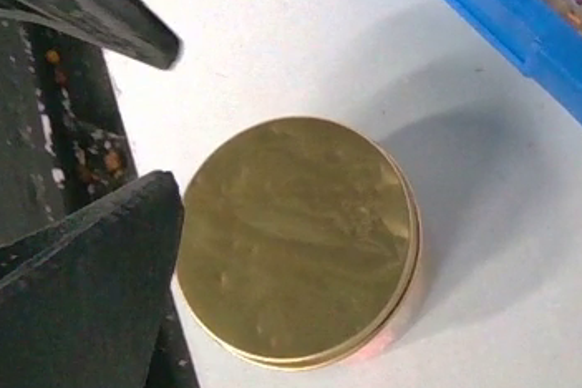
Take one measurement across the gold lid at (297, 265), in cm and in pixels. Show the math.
Actual span ~ 8.2 cm
Edges: (288, 366), (312, 119)
Apparent span = sqrt((312 - 288)**2 + (366 - 119)**2) = 248 px
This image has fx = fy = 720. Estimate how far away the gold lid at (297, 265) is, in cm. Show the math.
Distance = focal length * actual span / apparent span = 720 * 8.2 / 248 = 23.8 cm
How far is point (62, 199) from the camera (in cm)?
31.8
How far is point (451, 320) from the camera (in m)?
0.28
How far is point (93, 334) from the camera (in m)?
0.11
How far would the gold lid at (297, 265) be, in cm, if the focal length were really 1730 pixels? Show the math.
Distance = focal length * actual span / apparent span = 1730 * 8.2 / 248 = 57.2 cm
